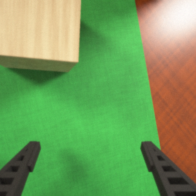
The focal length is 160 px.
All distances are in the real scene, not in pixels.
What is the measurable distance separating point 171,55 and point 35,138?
0.147m

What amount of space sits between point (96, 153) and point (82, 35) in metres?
0.102

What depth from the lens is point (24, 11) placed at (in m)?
0.077

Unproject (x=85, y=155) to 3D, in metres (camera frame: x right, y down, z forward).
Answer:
(-0.011, 0.049, 0.138)

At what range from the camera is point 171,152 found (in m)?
0.166

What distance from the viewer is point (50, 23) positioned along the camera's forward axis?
81mm

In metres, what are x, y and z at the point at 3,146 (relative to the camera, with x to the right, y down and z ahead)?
(-0.072, 0.037, 0.119)

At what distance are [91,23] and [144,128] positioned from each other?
0.105m

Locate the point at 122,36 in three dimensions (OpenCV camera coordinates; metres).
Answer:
(0.022, -0.054, 0.144)

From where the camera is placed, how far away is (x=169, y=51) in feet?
0.524

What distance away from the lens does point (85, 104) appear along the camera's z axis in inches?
5.38

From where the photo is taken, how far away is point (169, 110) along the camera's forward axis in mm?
163

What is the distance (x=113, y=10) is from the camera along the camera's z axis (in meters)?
0.140

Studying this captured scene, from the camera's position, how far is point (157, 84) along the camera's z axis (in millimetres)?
158

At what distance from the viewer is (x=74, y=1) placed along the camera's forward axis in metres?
0.084
